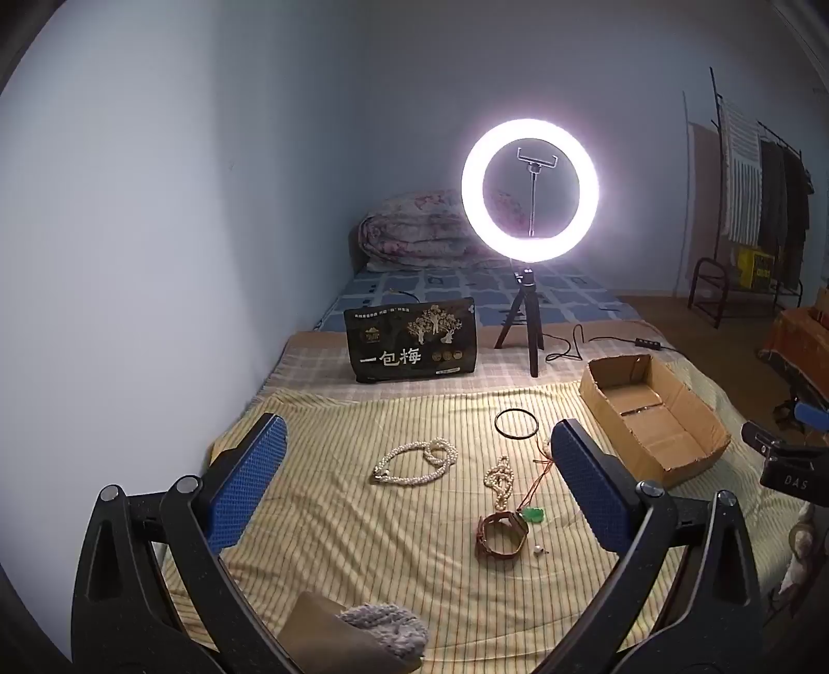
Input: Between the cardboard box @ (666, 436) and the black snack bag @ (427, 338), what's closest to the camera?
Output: That would be the cardboard box.
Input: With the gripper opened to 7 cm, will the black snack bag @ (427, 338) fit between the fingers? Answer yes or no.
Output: no
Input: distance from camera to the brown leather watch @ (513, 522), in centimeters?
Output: 30.5 cm, roughly.
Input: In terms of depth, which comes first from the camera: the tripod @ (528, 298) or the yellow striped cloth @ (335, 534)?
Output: The yellow striped cloth, by the look of it.
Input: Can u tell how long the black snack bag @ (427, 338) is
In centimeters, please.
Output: 23.8 cm, roughly.
